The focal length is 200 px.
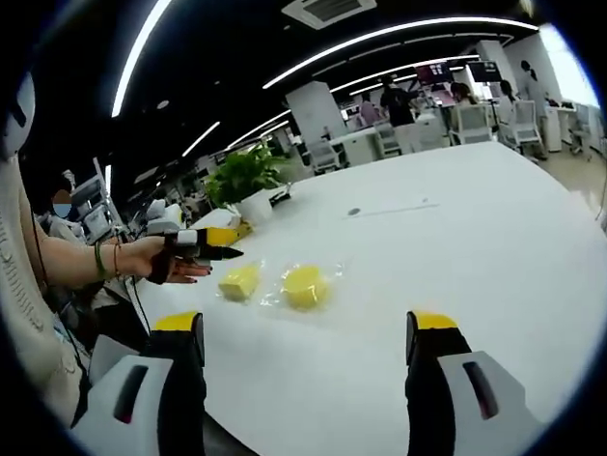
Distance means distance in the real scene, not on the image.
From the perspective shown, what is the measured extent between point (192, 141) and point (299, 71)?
344.6cm

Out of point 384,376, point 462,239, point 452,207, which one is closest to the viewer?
point 384,376

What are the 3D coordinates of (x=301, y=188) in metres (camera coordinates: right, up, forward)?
(-0.011, 0.219, 1.129)

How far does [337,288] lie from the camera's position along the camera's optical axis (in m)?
0.35

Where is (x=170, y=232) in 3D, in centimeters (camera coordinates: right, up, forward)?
(-22.7, -0.8, 29.5)

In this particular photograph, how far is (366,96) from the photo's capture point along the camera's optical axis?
4.16m

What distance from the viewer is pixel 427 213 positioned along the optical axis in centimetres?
41.9

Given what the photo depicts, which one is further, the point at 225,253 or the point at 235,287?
the point at 235,287

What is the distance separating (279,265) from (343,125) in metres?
5.44

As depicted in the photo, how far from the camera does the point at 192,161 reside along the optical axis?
5055 millimetres

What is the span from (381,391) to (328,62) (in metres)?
5.78

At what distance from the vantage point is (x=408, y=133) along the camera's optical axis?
2.29 meters

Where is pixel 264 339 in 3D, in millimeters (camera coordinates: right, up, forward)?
(-66, -189, 305)

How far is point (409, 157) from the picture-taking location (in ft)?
2.82

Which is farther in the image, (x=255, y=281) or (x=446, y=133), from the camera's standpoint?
(x=446, y=133)

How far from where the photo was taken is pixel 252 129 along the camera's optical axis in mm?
5072

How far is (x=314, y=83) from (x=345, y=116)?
4.300 feet

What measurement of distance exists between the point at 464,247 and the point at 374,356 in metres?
0.24

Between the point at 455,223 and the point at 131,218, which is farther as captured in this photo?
the point at 131,218

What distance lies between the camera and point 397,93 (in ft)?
6.80

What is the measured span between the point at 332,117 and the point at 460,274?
5635 millimetres

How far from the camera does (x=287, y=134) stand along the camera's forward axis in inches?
205.89

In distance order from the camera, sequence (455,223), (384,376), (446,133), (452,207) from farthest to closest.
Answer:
(446,133) → (452,207) → (455,223) → (384,376)
